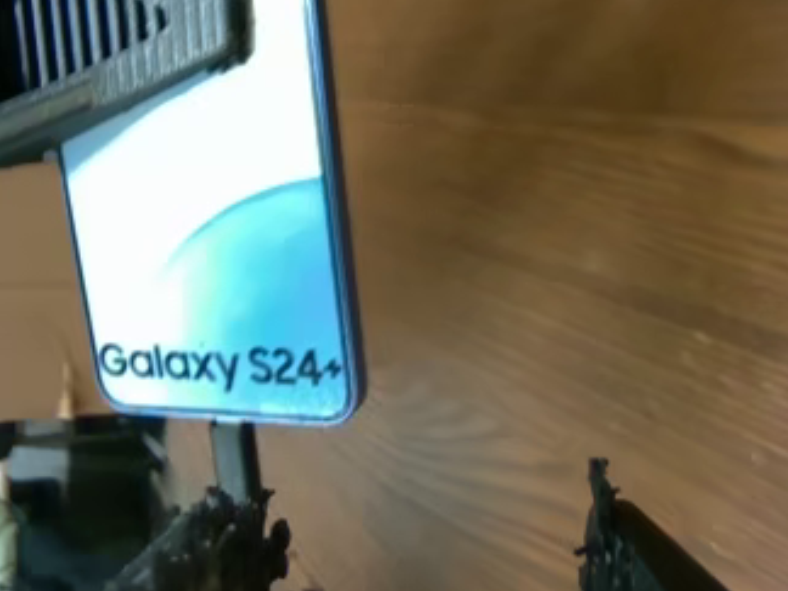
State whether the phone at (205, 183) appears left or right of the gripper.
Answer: Left.
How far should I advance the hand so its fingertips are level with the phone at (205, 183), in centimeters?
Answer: 9.5 centimeters.
